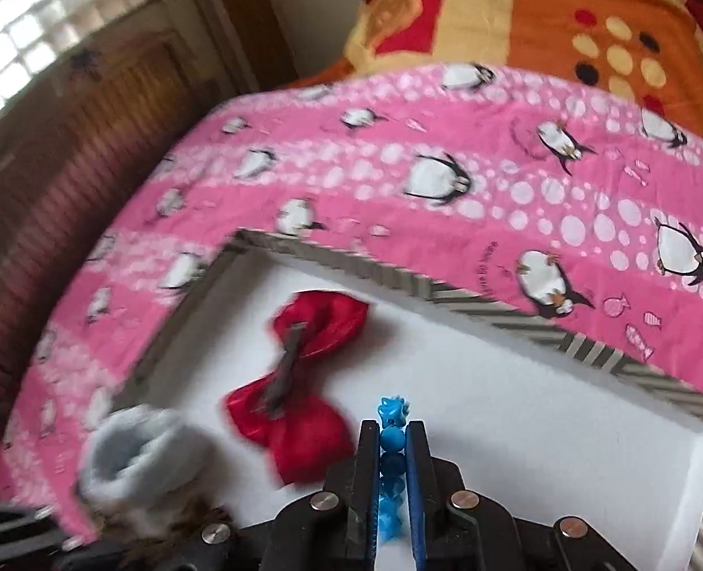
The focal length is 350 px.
what is distance of the spot at pixel (367, 381) to the camera
(in inches) A rough figure will do. -> 7 in
Estimate the distance that separates the spot at pixel (367, 381) and the spot at pixel (396, 285). (in inches) A rough figure will do. -> 2 in
Camera-to-spot at pixel (254, 208) range (inches)? A rough figure will do. -> 12 in
What is the depth value of the spot at pixel (376, 66) (inches)? A rough figure will do. -> 15 in
Determine whether the spot at pixel (277, 550) or the spot at pixel (660, 295) is closer to the camera. -> the spot at pixel (277, 550)
Depth estimate for the spot at pixel (571, 308), please. (in inches) A rough figure will do. -> 7 in
distance from the spot at pixel (376, 66) to the spot at pixel (571, 308) (inches)? A rough figure will do. -> 14 in
Quick sanity check: the spot at pixel (396, 285) more than 6 in out from the camera? -> yes
